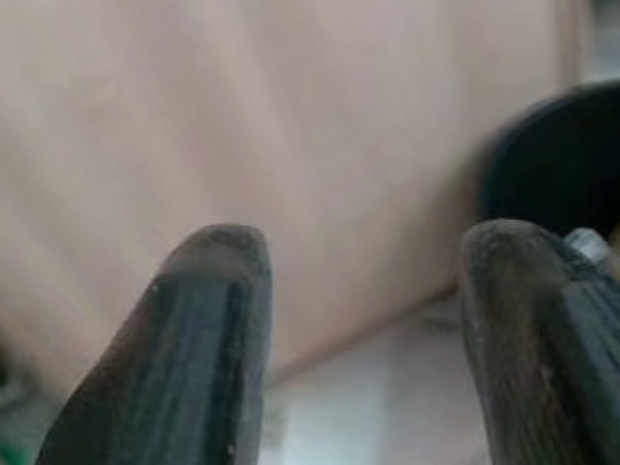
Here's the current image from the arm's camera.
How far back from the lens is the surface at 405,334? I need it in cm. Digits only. 93.1
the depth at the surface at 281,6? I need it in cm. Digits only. 55.5
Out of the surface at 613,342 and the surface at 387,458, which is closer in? surface at 613,342
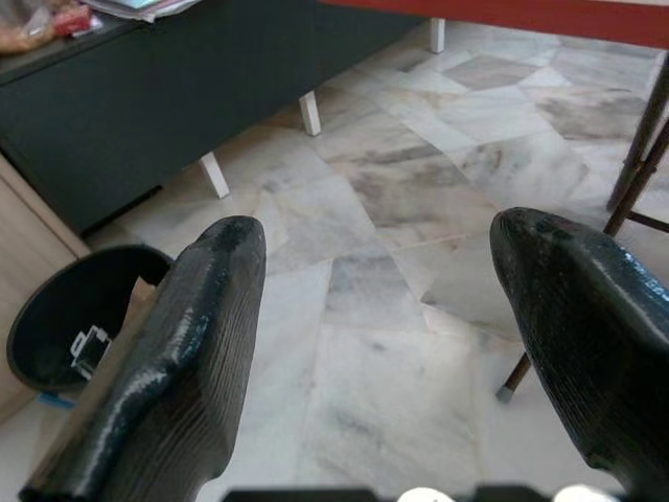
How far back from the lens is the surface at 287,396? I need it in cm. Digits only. 83.4
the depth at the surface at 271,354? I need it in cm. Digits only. 89.7
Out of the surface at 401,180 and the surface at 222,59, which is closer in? surface at 222,59
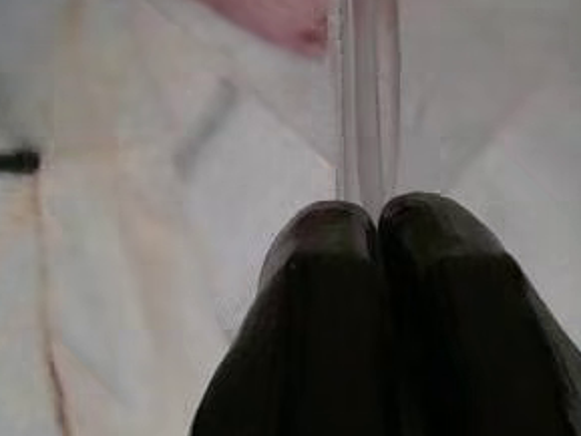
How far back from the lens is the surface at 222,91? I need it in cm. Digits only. 67.9
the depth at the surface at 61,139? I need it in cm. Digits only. 73.5
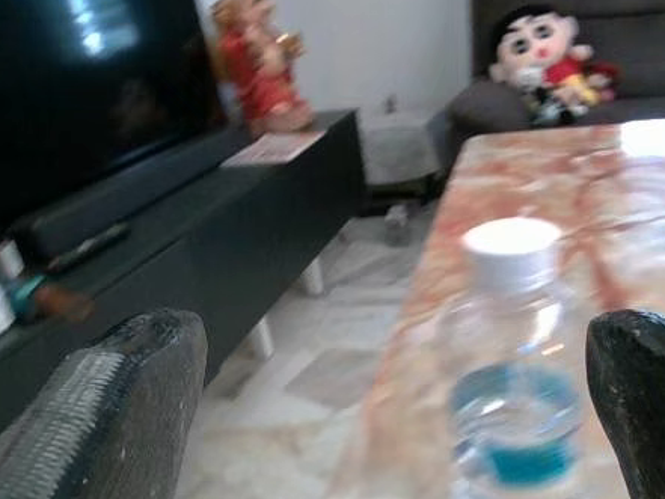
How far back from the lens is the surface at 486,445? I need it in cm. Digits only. 23.0
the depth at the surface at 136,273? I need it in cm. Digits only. 101.3
